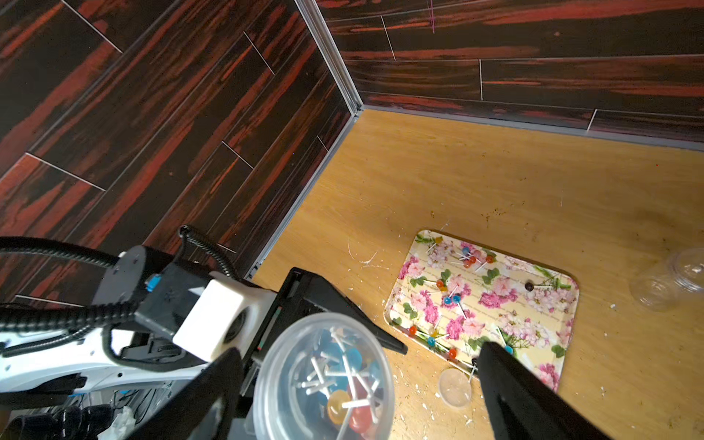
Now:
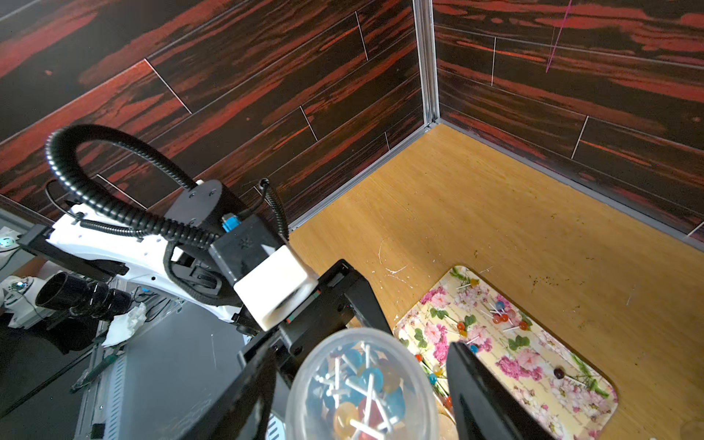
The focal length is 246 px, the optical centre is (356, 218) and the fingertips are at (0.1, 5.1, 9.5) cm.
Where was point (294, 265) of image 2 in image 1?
[228, 293]
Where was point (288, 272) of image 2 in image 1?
[225, 303]
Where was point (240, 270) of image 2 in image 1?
[174, 323]
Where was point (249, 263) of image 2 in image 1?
[181, 312]
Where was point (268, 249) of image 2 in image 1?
[197, 291]
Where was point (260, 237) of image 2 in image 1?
[185, 283]
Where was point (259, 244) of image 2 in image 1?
[186, 290]
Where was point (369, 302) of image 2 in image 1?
[329, 295]
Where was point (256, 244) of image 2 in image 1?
[183, 291]
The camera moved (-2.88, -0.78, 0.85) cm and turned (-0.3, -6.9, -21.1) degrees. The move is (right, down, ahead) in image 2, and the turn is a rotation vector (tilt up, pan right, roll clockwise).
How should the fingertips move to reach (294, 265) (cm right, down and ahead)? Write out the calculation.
Match in image 1: (228, 293)
Lens distortion: small
Corrected for the turn = (228, 293) rotated by (0.3, 6.9, 21.1) degrees = (246, 244)
Parallax in x = 246 - 294 = -48 px
Pixels from centre = 246 - 356 = -110 px
Depth = (focal length · move right - pixels from centre · move ahead) / parallax = (246 · (-2.88) - (-110) · 0.85) / (-48) = (-708.48 - (-93.5)) / (-48) = -614.98 / (-48) = 12.8 cm
Right of the camera = (x - centre x) · depth / focal length = (294 - 356) · 12.8 / 246 = -3.2 cm
Down from the camera = (y - centre y) · depth / focal length = (265 - 218) · 12.8 / 246 = 2.4 cm
From the fingertips = (right, down, depth) - fingertips = (-3.2, 2.4, 12.8) - (0.1, 5.1, 9.5) = (-3.3, -2.7, 3.3) cm
Between the fingers? no
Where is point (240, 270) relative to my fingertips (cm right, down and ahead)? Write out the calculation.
Match in image 1: (174, 323)
Lens distortion: small
Corrected for the turn = (174, 323) rotated by (0.3, 6.9, 21.1) degrees = (194, 252)
Parallax in x = 194 - 240 = -46 px
Pixels from centre = 194 - 356 = -162 px
Depth = (focal length · move right - pixels from centre · move ahead) / parallax = (246 · (-2.88) - (-162) · 0.85) / (-46) = (-708.48 - (-137.7)) / (-46) = -570.78 / (-46) = 12.4 cm
Right of the camera = (x - centre x) · depth / focal length = (240 - 356) · 12.4 / 246 = -5.8 cm
Down from the camera = (y - centre y) · depth / focal length = (270 - 218) · 12.4 / 246 = 2.6 cm
From the fingertips = (right, down, depth) - fingertips = (-5.8, 2.6, 12.4) - (0.1, 5.1, 9.5) = (-5.9, -2.5, 2.9) cm
Between the fingers? no
